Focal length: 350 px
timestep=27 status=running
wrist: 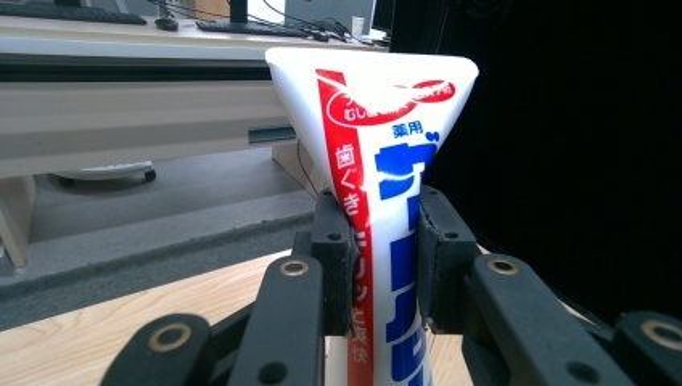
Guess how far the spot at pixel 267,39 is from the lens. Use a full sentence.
As far as I can tell, the spot at pixel 267,39 is 124.9 centimetres from the camera.
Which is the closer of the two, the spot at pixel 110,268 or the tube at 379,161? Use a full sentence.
Of the tube at 379,161 and the spot at pixel 110,268, the one nearer the lens is the tube at 379,161.
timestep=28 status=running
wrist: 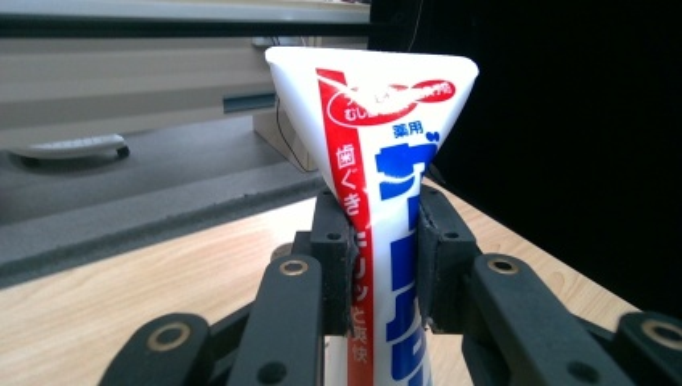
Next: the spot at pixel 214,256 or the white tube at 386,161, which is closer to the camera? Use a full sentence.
In this photo, of the spot at pixel 214,256 and the white tube at 386,161, the one closer to the camera is the white tube at 386,161.
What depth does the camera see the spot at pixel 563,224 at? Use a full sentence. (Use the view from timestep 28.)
The camera sees the spot at pixel 563,224 at a depth of 85.7 centimetres.
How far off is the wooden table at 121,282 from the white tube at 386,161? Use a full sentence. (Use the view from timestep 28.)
The white tube at 386,161 and the wooden table at 121,282 are 30.2 centimetres apart.
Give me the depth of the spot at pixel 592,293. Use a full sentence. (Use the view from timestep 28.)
The spot at pixel 592,293 has a depth from the camera of 34.5 centimetres.
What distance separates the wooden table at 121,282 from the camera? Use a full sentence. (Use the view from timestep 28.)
The wooden table at 121,282 is at a depth of 29.8 centimetres.
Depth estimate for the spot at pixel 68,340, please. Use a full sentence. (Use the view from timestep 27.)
The estimated depth of the spot at pixel 68,340 from the camera is 30.9 centimetres.
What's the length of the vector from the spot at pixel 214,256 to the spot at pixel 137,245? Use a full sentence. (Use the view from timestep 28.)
The direct distance between the spot at pixel 214,256 and the spot at pixel 137,245 works out to 99.9 centimetres.
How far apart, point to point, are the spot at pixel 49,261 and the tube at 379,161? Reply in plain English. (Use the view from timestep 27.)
Straight-line distance, the spot at pixel 49,261 to the tube at 379,161: 148.3 centimetres.
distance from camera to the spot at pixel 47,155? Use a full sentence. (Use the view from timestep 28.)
The camera depth at the spot at pixel 47,155 is 139.8 centimetres.
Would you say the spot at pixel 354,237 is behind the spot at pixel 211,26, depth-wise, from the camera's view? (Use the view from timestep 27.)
no
